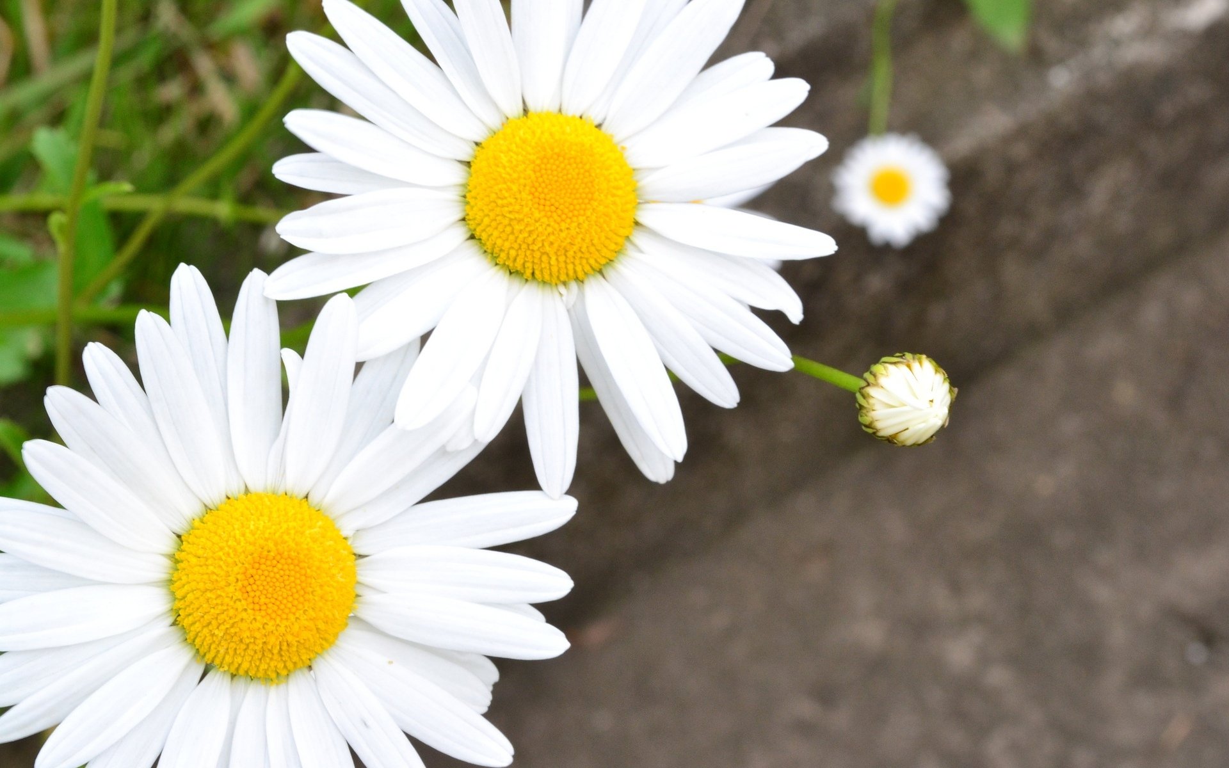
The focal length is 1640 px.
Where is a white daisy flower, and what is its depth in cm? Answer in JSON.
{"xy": [892, 188], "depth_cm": 26.4}
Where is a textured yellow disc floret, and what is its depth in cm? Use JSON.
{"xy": [262, 584], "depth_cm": 17.0}
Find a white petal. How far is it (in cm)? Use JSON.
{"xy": [471, 522], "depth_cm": 17.4}
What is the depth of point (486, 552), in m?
0.17
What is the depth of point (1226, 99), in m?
0.29
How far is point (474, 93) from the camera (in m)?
0.17
